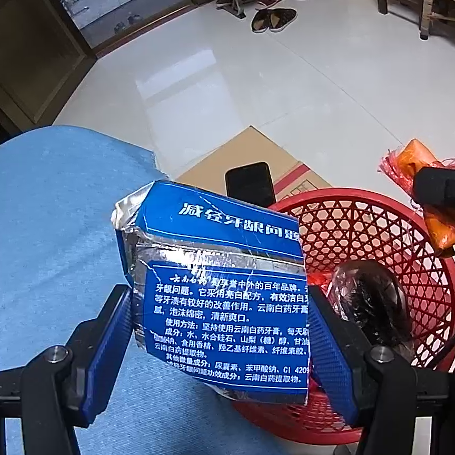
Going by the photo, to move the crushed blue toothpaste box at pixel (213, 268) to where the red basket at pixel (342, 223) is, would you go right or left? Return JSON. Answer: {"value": "right"}
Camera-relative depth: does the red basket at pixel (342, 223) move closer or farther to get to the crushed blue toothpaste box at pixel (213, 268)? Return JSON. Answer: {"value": "closer"}
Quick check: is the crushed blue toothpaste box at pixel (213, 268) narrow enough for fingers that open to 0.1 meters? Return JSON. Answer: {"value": true}
